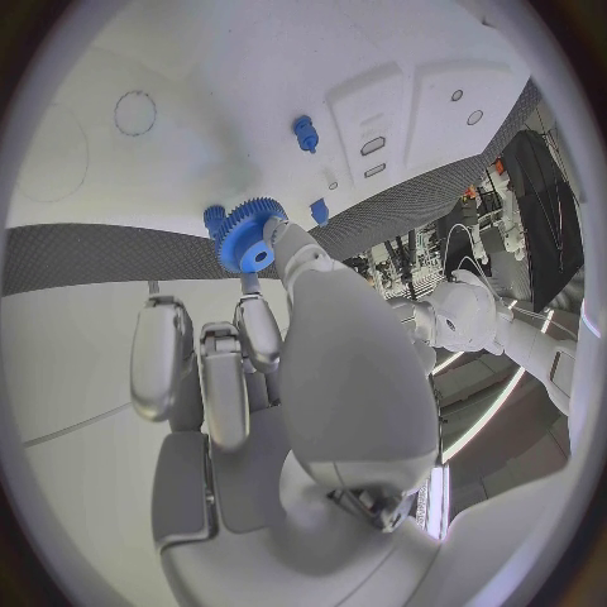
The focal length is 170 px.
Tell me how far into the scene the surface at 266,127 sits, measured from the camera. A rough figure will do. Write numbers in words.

Three inches.

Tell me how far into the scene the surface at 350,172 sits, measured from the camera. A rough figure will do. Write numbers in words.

Six inches.

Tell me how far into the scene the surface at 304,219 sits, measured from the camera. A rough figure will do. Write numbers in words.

Nine inches.

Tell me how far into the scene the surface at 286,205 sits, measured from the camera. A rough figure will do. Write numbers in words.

Seven inches.

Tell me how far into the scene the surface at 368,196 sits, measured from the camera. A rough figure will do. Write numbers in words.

Nine inches.

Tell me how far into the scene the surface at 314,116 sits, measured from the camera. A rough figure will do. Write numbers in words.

Four inches.

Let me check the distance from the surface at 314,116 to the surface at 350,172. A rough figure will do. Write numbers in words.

Three inches.

